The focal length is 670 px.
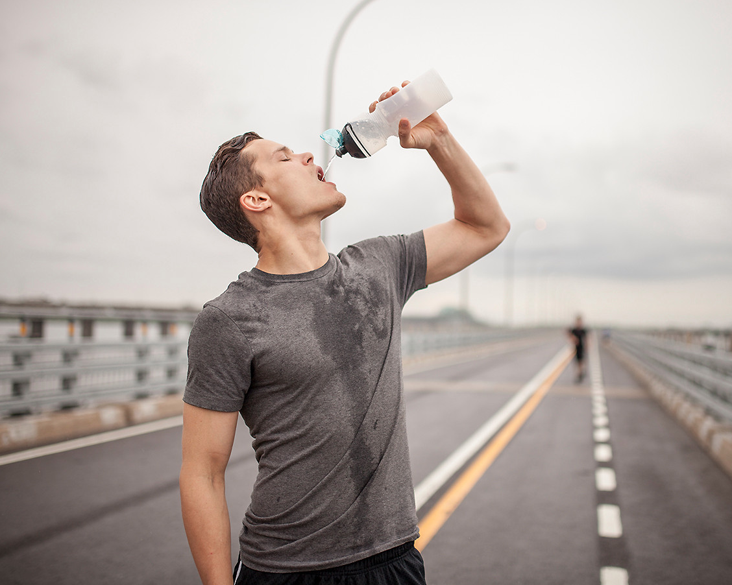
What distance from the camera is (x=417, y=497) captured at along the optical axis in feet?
20.6

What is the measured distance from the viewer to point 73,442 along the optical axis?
27.6 ft

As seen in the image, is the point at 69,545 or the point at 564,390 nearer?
the point at 69,545

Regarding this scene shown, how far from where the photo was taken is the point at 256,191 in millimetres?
2039

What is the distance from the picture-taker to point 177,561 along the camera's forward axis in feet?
14.9

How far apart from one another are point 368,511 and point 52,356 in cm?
839

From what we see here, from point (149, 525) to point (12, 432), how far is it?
12.0 feet

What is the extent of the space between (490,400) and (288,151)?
1261 centimetres

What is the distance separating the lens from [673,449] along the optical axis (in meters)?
9.19

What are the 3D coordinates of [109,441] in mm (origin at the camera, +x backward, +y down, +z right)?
(-8575, 1918, -3308)

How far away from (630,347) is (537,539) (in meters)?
27.8

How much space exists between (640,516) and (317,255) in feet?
16.7

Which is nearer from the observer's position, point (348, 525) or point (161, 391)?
point (348, 525)

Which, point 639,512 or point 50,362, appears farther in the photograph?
point 50,362

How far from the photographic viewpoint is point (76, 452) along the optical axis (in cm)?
784

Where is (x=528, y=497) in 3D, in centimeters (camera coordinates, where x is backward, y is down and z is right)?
(-649, 199, 158)

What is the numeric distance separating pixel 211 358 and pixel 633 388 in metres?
18.2

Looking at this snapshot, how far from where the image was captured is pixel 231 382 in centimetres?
179

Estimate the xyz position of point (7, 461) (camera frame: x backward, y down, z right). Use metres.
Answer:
(-7.27, 1.85, -3.92)

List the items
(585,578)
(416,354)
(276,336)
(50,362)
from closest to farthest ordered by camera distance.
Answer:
(276,336), (585,578), (50,362), (416,354)

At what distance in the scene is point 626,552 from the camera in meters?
4.93

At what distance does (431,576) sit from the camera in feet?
14.4

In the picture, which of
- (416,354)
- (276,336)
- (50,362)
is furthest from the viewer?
(416,354)
